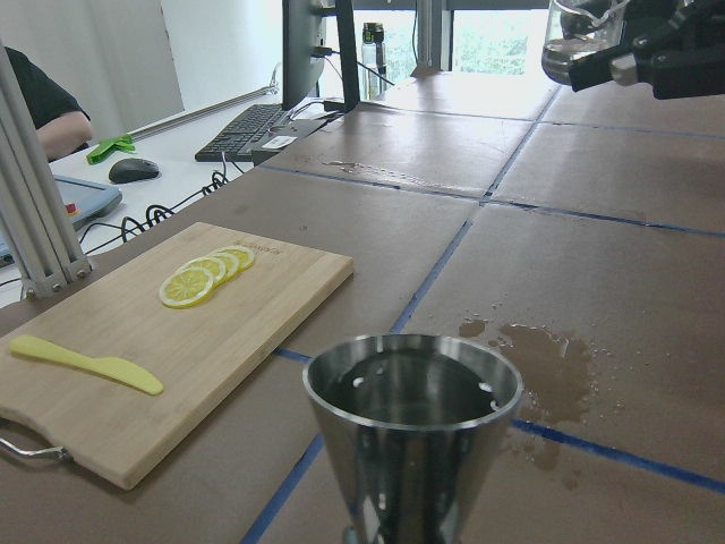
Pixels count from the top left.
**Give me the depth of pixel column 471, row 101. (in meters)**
1.200 m

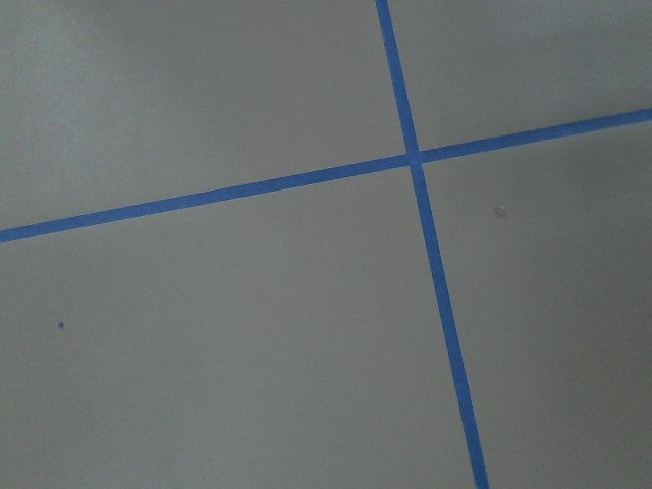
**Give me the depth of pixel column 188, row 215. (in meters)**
0.382 m

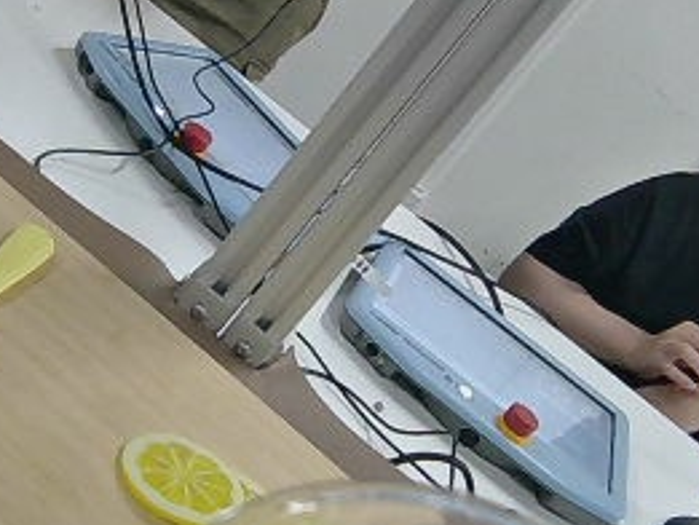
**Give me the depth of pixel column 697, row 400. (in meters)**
1.533 m

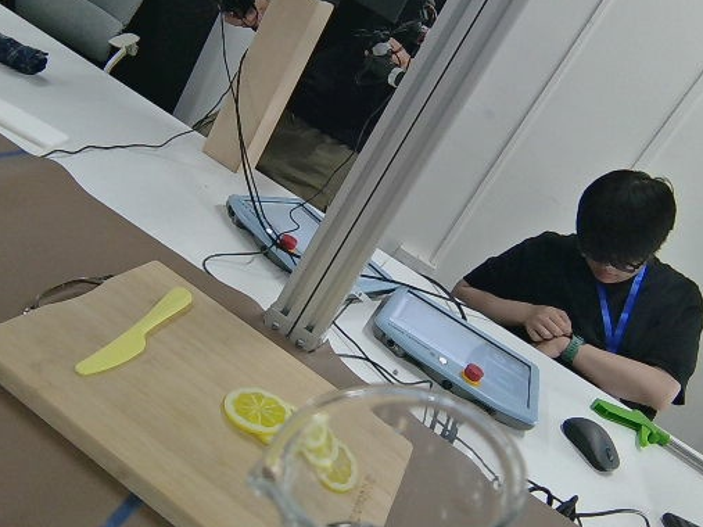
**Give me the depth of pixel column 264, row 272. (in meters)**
1.041 m

